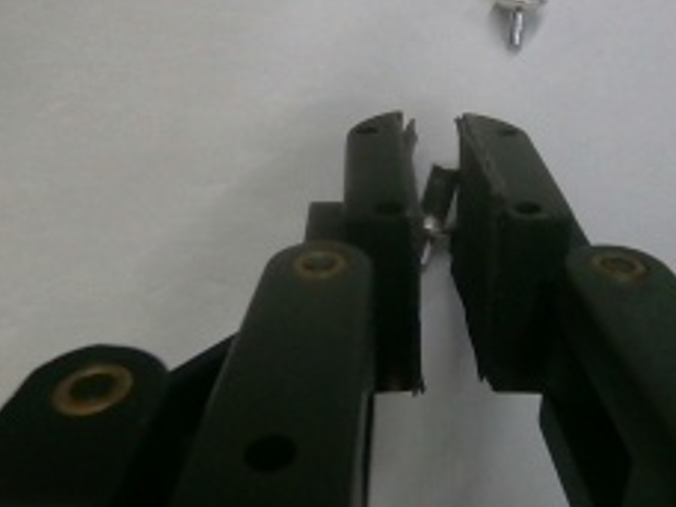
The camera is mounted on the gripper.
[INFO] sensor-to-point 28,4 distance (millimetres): 112
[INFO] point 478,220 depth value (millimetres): 87
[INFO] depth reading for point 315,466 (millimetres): 54
